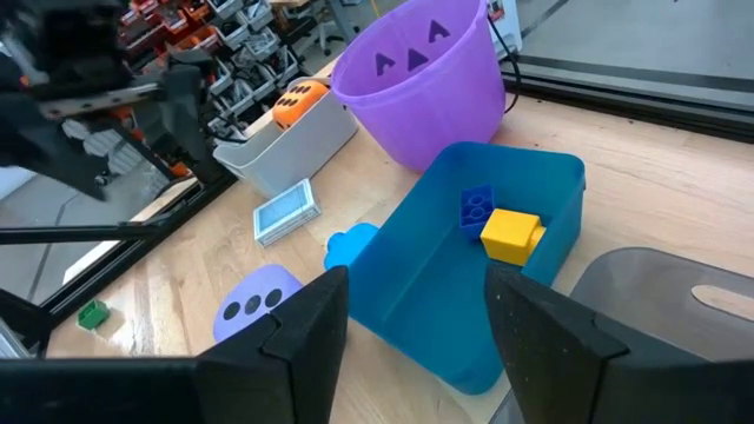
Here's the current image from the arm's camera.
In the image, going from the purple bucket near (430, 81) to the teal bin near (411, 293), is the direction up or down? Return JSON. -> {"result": "down"}
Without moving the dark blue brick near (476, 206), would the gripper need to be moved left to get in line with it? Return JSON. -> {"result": false}
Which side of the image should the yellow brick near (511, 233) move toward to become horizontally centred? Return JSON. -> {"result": "left"}
